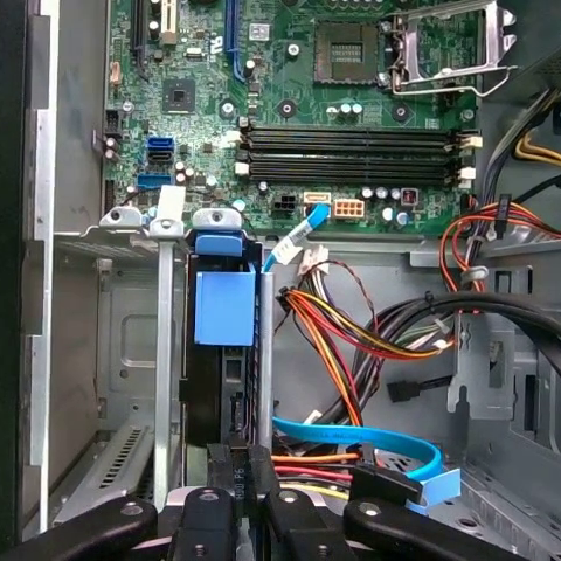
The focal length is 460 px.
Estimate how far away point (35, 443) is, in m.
0.156
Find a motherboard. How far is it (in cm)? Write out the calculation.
Location: (264, 105)
Edge pixels: (105, 118), (476, 118)
Size in pixels = 476 - 105 = 371 px
Actual size ≈ 24.3 cm
Depth = focal length * actual size / size in pixels = 460 * 24.3 / 371 = 30.1 cm
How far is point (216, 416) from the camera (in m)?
0.169
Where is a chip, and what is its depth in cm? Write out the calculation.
Location: (347, 46)
Edge pixels: (316, 52), (378, 54)
Size in pixels = sqrt((378 - 316)^2 + (54 - 52)^2) = 62 px
Actual size ≈ 4.1 cm
Depth = focal length * actual size / size in pixels = 460 * 4.1 / 62 = 30.4 cm
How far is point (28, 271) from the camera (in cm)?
15.4
